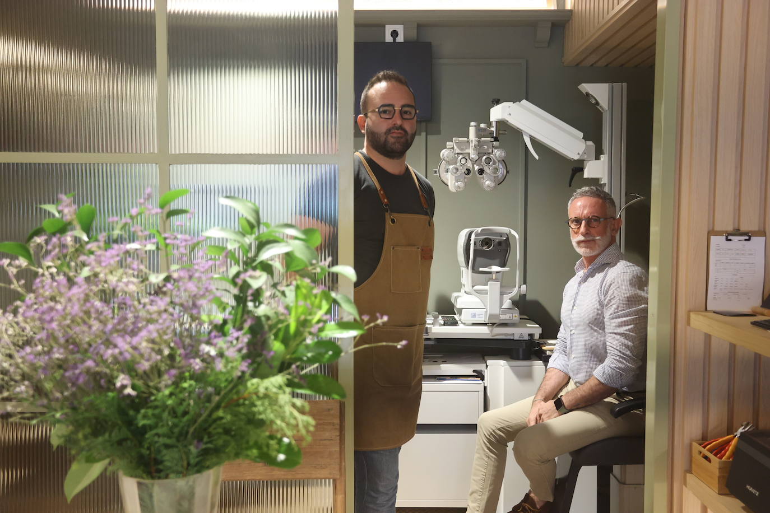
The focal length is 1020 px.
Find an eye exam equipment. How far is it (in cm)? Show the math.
Position in the image: (545, 133)
Opposite edges: (440, 156), (624, 129)
Span in the image = √((624 - 440)² + (156 - 129)²) = 186 px
Real span ≈ 65.9 cm
Distance from the camera = focal length · real span / span in the image = 1020 · 65.9 / 186 = 361.4 cm
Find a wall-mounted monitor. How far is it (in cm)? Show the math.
Position in the image: (399, 63)
Opposite edges: (355, 53), (430, 82)
Span in the image = √((430 - 355)² + (82 - 53)²) = 80 px
Real span ≈ 31.7 cm
Distance from the camera = focal length · real span / span in the image = 1020 · 31.7 / 80 = 404.2 cm
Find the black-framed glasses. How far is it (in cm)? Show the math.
Position in the image: (392, 109)
Opposite edges: (361, 112), (419, 111)
Span in the image = √((419 - 361)² + (112 - 111)²) = 58 px
Real span ≈ 15.4 cm
Distance from the camera = focal length · real span / span in the image = 1020 · 15.4 / 58 = 270.8 cm
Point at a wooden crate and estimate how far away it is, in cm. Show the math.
Position in the image: (710, 469)
Opposite edges: (692, 442), (728, 493)
Span in the image = √((728 - 692)² + (493 - 442)²) = 62 px
Real span ≈ 13.9 cm
Distance from the camera = focal length · real span / span in the image = 1020 · 13.9 / 62 = 228.7 cm
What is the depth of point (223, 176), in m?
2.288
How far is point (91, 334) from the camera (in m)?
1.767
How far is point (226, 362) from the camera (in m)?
1.794
